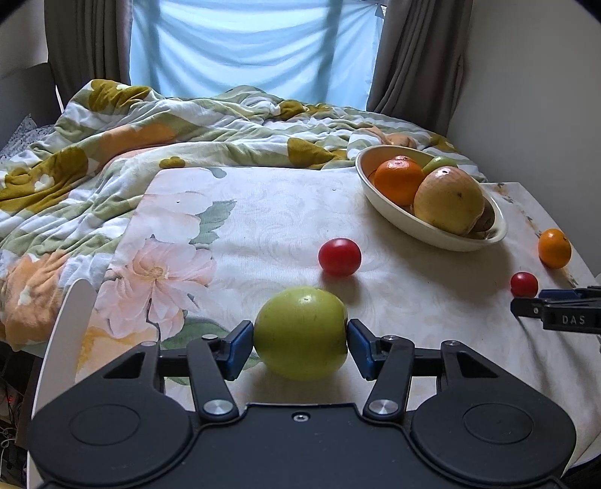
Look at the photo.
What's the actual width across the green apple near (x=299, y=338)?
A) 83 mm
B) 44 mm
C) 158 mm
B) 44 mm
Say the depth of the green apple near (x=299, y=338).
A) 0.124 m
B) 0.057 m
A) 0.124 m
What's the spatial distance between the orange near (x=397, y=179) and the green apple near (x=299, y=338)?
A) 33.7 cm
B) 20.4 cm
B) 20.4 cm
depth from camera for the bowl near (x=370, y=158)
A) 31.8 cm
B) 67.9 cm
A) 31.8 cm
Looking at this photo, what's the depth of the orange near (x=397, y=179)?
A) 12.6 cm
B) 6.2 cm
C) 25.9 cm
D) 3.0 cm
C) 25.9 cm
